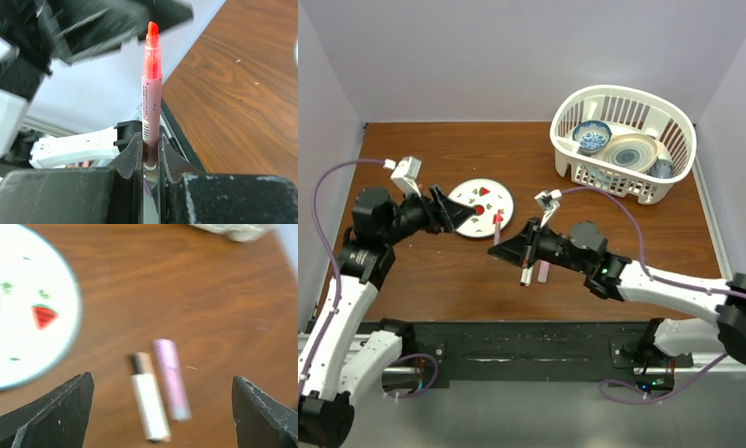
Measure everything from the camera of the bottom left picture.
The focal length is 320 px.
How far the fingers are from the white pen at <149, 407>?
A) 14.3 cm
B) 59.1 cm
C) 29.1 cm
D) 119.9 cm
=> C) 29.1 cm
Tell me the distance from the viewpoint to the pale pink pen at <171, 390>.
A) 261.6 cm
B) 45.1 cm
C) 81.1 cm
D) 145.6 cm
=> B) 45.1 cm
